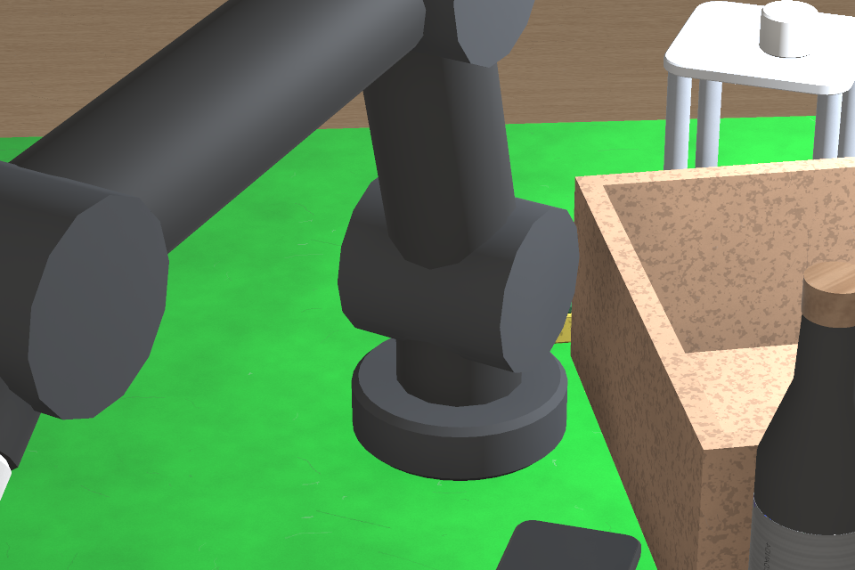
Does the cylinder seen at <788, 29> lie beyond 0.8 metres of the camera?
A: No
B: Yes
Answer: B
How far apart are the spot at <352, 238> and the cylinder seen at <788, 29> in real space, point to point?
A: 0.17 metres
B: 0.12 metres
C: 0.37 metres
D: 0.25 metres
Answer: C
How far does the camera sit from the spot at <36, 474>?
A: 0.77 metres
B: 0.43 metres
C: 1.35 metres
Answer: C
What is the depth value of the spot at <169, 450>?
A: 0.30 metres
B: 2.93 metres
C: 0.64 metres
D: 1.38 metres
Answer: D
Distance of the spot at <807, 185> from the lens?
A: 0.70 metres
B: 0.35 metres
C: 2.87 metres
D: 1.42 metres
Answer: D
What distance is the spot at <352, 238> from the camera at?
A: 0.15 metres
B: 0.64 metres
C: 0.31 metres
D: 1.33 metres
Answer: D
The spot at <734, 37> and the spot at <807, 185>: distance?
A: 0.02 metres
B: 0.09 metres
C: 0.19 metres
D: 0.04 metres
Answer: C
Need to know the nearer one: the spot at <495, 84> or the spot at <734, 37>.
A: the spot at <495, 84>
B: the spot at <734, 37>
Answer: A
